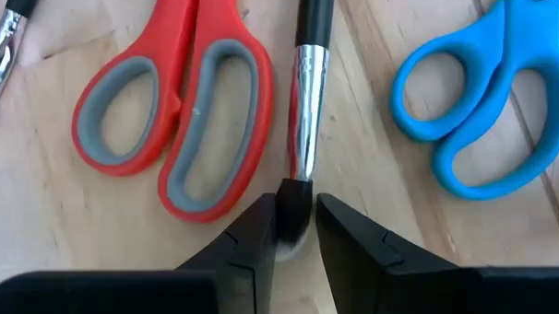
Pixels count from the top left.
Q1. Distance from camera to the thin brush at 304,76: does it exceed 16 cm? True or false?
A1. false

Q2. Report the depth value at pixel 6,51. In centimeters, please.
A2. 12.0

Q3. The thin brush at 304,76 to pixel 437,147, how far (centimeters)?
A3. 5.1

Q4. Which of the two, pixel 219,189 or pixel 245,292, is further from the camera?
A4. pixel 219,189

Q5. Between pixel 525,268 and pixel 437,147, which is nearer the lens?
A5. pixel 525,268

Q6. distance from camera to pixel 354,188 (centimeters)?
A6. 10.8

